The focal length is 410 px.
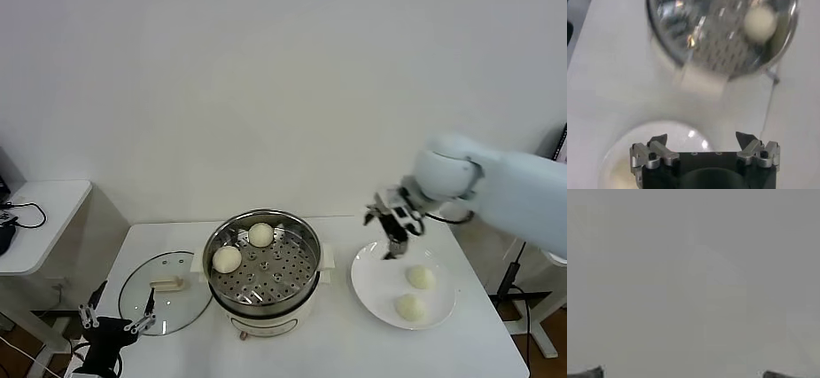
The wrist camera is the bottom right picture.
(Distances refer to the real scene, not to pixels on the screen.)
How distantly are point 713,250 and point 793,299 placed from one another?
15.2cm

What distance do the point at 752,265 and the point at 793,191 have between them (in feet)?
0.43

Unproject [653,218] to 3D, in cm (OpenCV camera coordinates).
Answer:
(-6.5, -10.6, 66.3)

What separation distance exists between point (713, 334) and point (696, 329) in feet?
0.10

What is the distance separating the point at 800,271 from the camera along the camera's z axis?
67.4 centimetres

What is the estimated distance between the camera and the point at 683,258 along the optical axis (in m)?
0.67

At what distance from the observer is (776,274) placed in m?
0.67

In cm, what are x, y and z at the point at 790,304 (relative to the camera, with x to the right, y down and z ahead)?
(15.7, 3.3, 68.0)

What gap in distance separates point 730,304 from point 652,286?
0.13m

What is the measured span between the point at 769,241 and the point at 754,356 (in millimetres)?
190

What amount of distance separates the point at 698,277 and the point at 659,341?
125 mm

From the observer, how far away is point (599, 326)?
0.69 metres

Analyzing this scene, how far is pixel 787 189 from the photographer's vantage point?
656 mm

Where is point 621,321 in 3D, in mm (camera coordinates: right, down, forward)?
(-122, 64, 688)

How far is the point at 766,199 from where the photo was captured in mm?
659

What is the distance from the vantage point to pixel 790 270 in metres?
0.67

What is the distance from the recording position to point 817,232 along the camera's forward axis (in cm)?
66.6

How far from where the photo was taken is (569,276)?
26.74 inches
